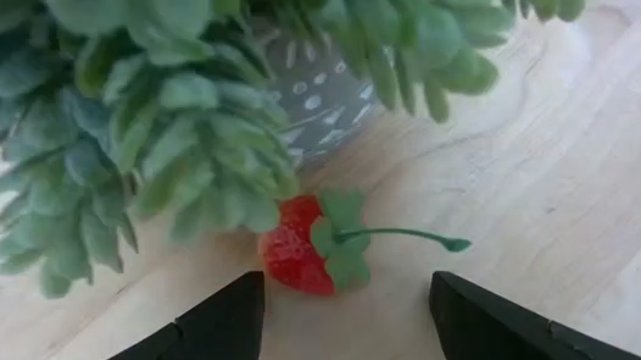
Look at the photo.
Suppose the robot is aiming for the strawberry near <310, 250> but is positioned above the green spiky plant near <112, 87> by mistake. To fix this, should it move left or right?
Right
Along the image's horizontal, which way should someone push the green spiky plant near <112, 87> to move it toward the strawberry near <310, 250>, left or right?
Right
If a sensor reports each object's distance from the lens in meters, which reading would be higher, the green spiky plant near <112, 87> or the strawberry near <310, 250>?
The strawberry
